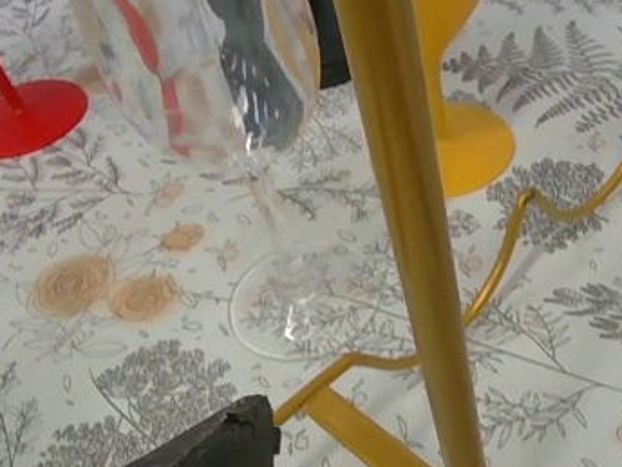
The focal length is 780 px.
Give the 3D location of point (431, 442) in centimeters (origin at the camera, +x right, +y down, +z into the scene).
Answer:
(4.5, 7.9, 28.6)

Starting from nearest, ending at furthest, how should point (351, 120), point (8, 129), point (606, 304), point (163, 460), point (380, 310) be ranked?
point (163, 460)
point (606, 304)
point (380, 310)
point (351, 120)
point (8, 129)

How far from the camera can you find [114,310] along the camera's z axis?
377mm

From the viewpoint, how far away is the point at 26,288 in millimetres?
402

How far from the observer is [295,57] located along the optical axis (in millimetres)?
258

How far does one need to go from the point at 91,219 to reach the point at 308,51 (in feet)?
0.671

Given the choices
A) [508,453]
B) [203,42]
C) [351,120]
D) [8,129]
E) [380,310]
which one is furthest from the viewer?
[8,129]

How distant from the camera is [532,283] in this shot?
12.96 inches

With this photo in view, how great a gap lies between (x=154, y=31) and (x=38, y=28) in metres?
0.398

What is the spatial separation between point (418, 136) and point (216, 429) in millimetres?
55

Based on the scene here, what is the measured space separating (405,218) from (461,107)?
0.312 meters

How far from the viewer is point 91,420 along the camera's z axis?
0.335 meters

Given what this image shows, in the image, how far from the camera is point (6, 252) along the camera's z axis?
16.75 inches

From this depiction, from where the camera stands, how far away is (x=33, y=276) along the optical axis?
0.409 metres

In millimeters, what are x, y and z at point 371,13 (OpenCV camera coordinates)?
(8, -28, 104)

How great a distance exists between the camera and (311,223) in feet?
1.276

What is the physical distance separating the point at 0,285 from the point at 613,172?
303 mm

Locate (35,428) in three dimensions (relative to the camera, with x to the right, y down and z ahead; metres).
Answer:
(-0.111, 0.081, 0.339)

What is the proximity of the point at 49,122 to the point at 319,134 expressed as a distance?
16.7 cm

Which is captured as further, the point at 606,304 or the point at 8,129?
the point at 8,129

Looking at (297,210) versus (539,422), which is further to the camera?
(297,210)

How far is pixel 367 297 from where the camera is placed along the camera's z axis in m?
0.345

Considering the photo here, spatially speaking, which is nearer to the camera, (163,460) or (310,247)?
(163,460)
